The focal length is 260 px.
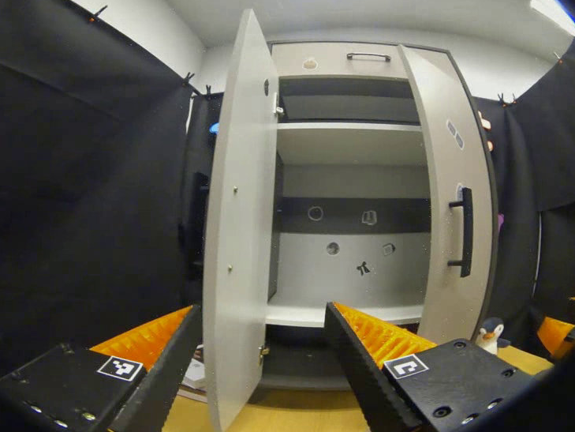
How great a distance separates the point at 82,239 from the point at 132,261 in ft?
0.82

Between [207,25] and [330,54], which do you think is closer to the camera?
[330,54]

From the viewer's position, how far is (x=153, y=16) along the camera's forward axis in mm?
1086

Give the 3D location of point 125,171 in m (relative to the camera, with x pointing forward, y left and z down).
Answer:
(0.804, 0.606, -0.178)

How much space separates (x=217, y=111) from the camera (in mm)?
1220

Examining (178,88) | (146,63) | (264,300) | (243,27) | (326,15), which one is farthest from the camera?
(326,15)

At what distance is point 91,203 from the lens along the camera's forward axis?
66.2 centimetres

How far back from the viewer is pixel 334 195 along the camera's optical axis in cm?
71.4

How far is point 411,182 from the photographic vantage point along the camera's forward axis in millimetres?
692

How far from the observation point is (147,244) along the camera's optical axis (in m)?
0.93

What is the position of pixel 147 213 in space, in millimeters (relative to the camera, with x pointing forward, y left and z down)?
(934, 571, -2)

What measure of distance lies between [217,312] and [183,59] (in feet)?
7.32

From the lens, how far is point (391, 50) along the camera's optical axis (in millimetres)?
487

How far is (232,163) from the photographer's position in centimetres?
23.7

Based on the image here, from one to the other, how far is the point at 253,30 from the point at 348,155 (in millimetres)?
438

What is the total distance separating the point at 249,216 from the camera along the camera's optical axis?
1.009 ft

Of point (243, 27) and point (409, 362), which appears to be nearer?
point (409, 362)

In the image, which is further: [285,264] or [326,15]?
[326,15]

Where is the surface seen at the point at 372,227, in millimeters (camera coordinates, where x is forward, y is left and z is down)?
(700, -242, 38)

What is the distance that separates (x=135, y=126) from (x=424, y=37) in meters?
2.52

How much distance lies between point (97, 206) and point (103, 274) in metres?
0.27

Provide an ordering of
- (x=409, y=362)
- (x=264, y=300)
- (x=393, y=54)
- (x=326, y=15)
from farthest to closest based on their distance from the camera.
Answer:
(x=326, y=15)
(x=393, y=54)
(x=264, y=300)
(x=409, y=362)

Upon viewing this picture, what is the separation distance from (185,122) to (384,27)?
6.831 ft
